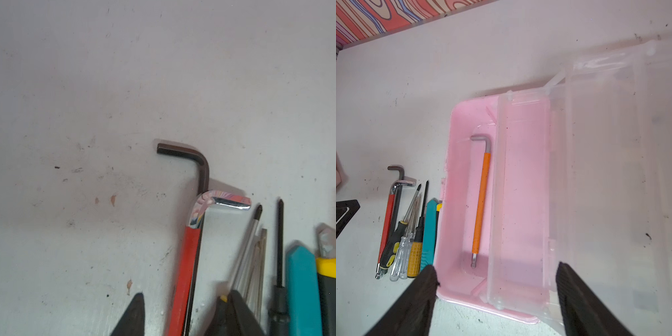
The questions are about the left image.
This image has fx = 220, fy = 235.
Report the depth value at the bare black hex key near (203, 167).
18.6 centimetres.
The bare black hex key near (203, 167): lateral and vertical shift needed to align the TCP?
1.8 centimetres to the right; 1.3 centimetres up.
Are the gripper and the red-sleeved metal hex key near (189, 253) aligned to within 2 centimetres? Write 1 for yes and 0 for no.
0
